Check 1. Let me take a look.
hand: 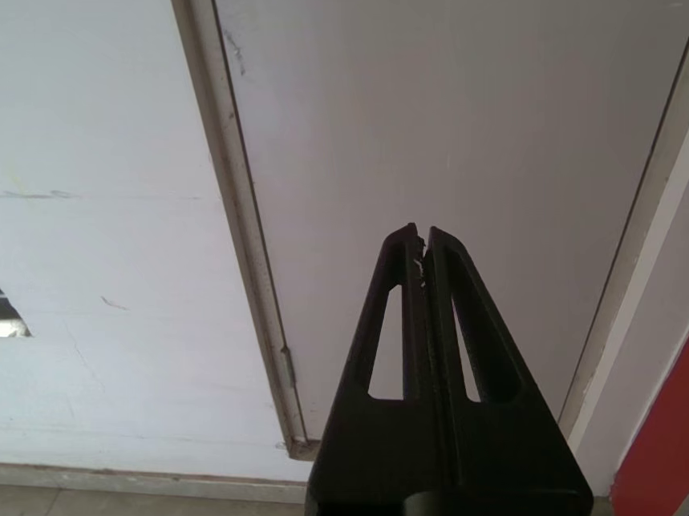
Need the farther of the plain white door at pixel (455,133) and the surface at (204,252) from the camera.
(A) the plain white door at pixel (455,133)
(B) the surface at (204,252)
B

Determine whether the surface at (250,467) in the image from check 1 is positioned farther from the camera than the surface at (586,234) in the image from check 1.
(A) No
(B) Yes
B

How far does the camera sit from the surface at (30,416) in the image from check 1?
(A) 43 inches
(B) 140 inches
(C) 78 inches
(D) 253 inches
A

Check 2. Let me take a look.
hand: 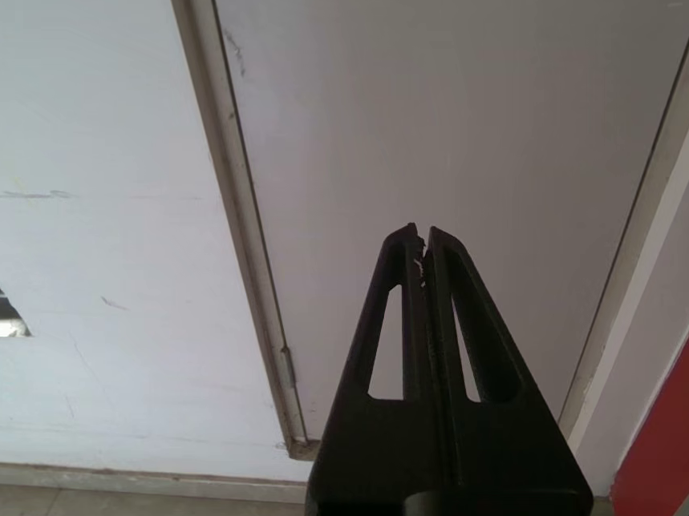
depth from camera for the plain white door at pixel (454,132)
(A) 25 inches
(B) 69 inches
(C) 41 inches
A

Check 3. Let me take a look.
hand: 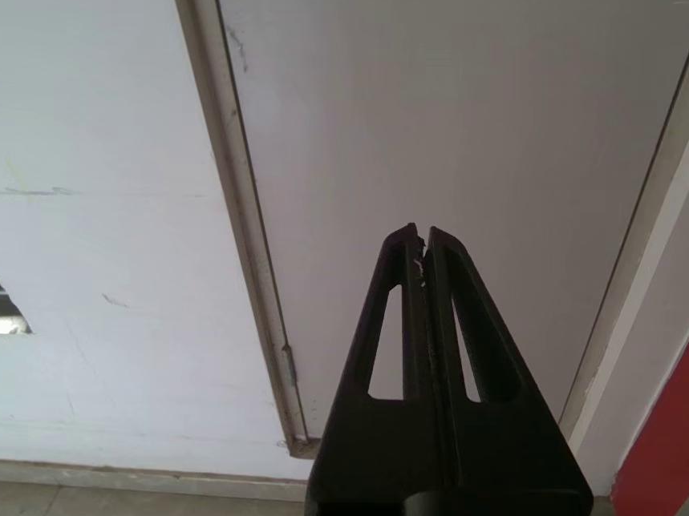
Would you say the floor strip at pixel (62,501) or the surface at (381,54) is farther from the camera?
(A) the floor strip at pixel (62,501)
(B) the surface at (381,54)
A

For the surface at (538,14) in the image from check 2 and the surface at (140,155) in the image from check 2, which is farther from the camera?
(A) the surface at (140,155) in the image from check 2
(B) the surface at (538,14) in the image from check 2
A

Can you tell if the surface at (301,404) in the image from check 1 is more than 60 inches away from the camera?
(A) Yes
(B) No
B

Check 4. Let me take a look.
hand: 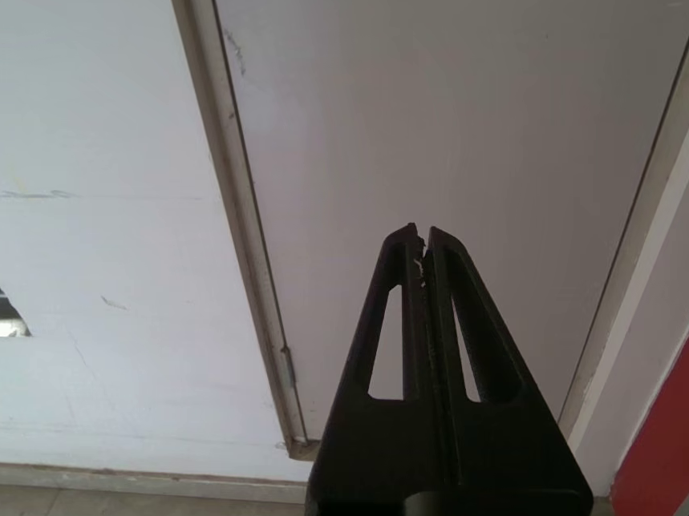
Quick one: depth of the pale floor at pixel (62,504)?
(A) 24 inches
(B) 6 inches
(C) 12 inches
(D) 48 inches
D

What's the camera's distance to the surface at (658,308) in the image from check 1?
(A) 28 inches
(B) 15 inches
A

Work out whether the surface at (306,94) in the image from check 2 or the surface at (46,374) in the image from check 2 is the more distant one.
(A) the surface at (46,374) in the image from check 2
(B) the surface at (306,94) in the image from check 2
A

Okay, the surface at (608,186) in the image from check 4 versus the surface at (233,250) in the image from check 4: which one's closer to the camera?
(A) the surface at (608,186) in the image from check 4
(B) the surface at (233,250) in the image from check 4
A

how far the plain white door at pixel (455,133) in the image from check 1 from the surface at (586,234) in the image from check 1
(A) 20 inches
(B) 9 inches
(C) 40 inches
B

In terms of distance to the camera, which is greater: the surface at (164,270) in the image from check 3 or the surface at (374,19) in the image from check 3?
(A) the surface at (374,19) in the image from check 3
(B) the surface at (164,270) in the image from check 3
B

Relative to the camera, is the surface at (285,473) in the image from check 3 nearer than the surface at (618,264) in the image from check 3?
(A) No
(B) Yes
A

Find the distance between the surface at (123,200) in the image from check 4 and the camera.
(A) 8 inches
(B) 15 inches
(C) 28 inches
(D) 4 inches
C

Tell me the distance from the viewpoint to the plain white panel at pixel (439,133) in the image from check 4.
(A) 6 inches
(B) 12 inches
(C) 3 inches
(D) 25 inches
D

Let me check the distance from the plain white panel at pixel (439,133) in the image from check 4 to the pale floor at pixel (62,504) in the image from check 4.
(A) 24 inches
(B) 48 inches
B

